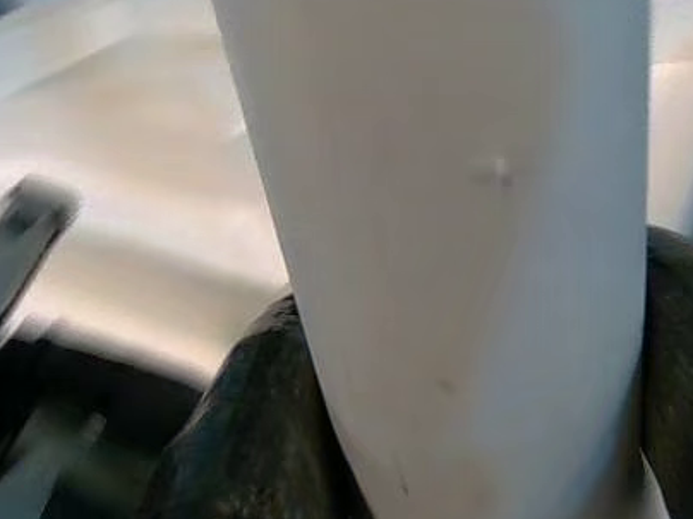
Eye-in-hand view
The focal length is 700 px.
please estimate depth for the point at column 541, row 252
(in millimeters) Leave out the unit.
56

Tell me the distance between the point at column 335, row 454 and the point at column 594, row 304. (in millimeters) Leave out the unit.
30

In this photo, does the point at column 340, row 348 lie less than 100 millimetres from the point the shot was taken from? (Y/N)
Y.

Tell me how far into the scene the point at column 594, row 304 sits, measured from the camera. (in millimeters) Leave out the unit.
60

